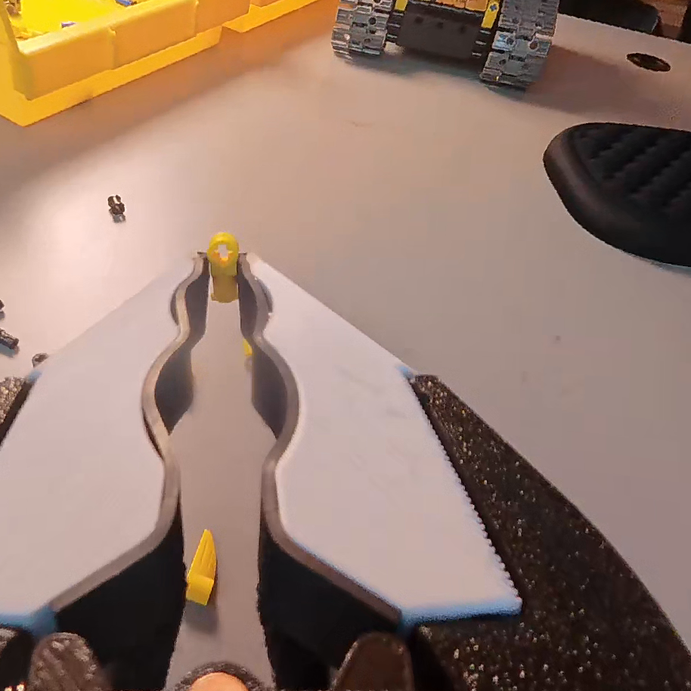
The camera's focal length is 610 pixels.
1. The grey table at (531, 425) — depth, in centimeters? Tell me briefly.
The distance between the lens and the grey table at (531, 425) is 26.1 centimeters.
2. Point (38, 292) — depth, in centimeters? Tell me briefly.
The distance between the lens and point (38, 292) is 24.6 centimeters.
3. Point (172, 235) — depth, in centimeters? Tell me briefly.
The distance between the lens and point (172, 235) is 29.0 centimeters.
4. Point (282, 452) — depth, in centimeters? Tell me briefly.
The distance between the lens and point (282, 452) is 9.7 centimeters.
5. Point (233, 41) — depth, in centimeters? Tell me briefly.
The distance between the lens and point (233, 41) is 45.6 centimeters.
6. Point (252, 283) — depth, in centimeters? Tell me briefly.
The distance between the lens and point (252, 283) is 12.1 centimeters.
